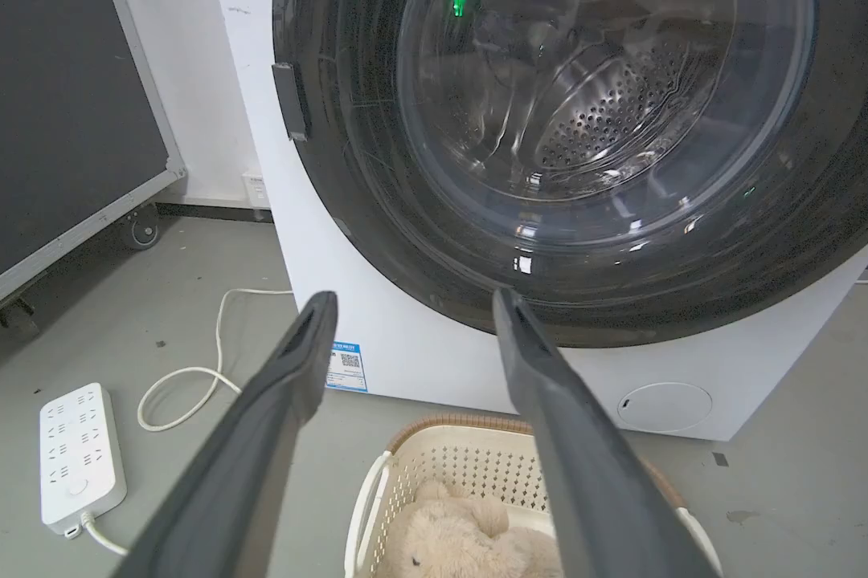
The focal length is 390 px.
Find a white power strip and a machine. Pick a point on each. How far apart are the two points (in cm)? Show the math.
White power strip: at (81, 462), depth ≈ 53.1 cm
Machine: at (649, 159), depth ≈ 36.3 cm
Offset across the image ≈ 78.8 cm
Depth offset = 53.1 - 36.3 = 16.8 cm
Total distance = √(offset across the image² + depth offset²) = √(78.8² + 16.8²) = 80.6 cm
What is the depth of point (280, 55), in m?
0.30
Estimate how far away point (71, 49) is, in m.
0.73
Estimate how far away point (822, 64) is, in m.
0.26
